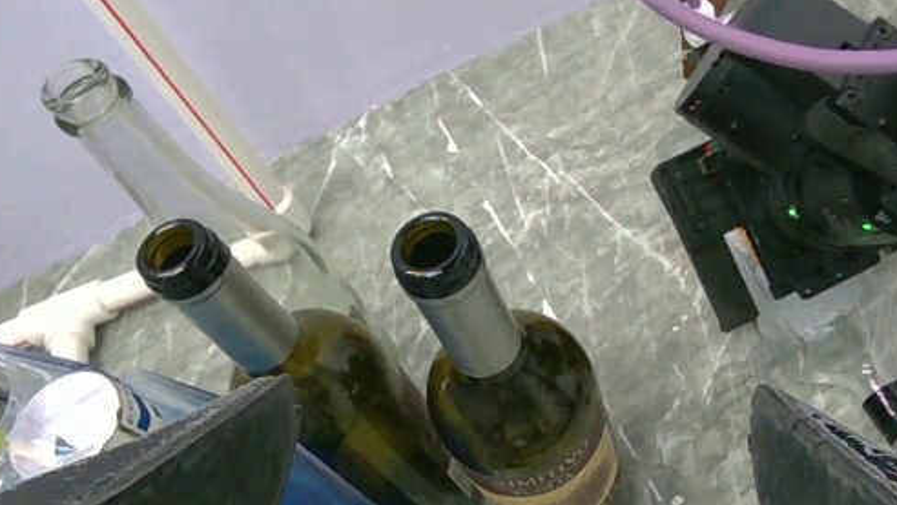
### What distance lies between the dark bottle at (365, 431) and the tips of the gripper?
23 centimetres

